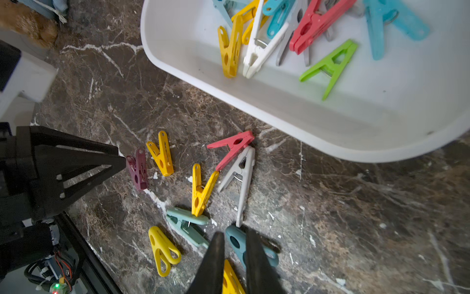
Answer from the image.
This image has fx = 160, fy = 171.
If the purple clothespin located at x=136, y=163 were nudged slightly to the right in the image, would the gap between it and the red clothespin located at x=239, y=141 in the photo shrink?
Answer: yes
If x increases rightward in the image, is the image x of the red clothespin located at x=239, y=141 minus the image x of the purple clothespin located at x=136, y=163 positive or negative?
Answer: positive
